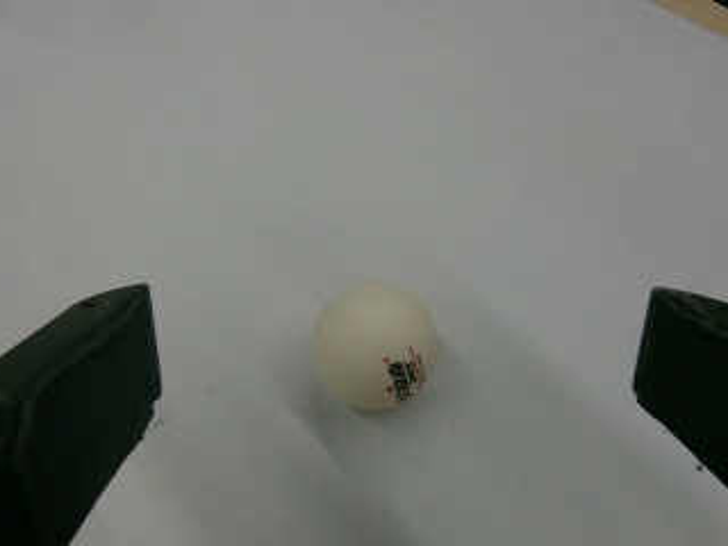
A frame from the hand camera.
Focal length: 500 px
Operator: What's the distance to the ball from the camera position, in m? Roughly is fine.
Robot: From the viewpoint of this photo, the ball is 0.14 metres away.
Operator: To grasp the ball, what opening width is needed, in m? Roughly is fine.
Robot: The true width of the ball is 0.04 metres.
